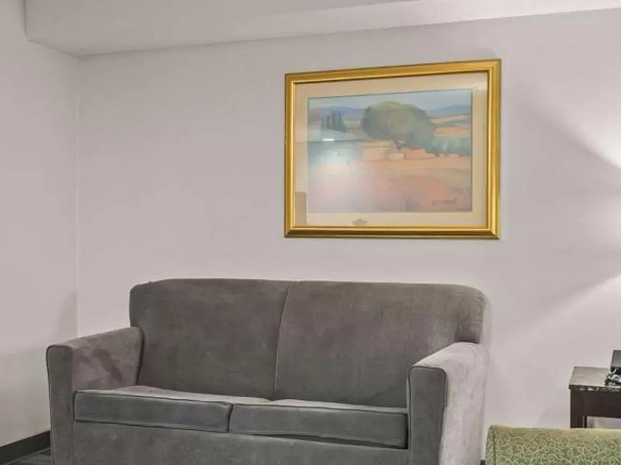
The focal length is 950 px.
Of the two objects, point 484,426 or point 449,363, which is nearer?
point 449,363

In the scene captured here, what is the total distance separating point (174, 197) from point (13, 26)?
121 cm

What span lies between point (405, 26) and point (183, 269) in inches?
66.8

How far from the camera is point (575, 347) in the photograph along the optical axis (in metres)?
4.39

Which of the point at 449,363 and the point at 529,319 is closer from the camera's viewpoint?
the point at 449,363

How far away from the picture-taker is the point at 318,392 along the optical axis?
4.36 m

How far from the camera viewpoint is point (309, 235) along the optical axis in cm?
481

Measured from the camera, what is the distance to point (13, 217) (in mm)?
4663

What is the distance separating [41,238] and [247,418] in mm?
1689

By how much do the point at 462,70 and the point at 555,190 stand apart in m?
0.70

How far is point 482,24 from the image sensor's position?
14.8ft

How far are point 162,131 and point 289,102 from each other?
2.46ft

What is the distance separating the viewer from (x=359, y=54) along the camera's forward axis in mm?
4716

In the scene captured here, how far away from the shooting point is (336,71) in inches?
187

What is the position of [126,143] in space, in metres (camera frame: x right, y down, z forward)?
(-1.02, -0.49, 5.15)

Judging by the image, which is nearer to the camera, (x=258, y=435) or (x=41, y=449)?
(x=258, y=435)

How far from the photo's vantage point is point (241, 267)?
495 cm

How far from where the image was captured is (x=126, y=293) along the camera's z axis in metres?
5.16

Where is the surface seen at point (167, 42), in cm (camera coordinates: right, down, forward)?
(-75, -99, 490)

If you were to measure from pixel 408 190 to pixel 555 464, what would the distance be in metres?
2.17

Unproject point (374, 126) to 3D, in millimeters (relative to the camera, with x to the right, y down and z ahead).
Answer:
(302, -517, 4685)
